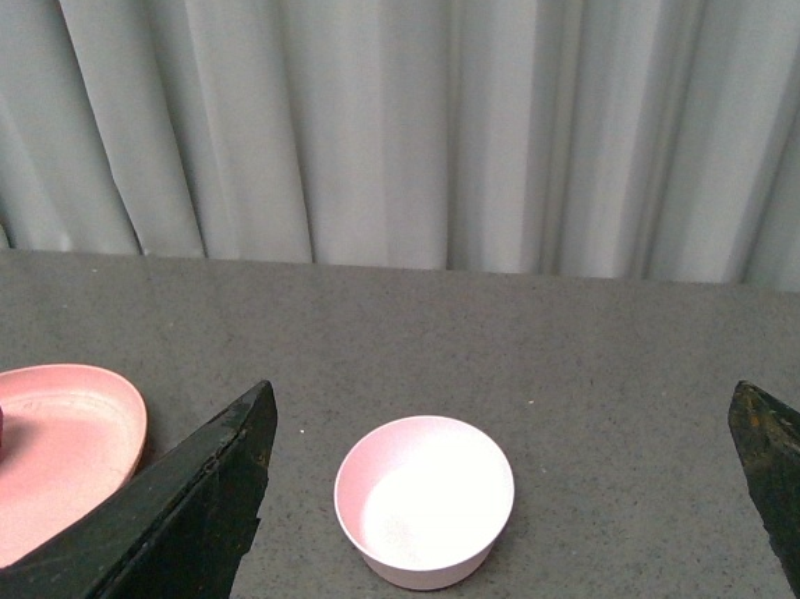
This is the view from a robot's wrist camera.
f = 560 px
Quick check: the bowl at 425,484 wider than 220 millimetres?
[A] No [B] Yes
[A]

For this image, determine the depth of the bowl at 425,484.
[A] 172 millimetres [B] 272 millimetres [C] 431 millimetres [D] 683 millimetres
[C]

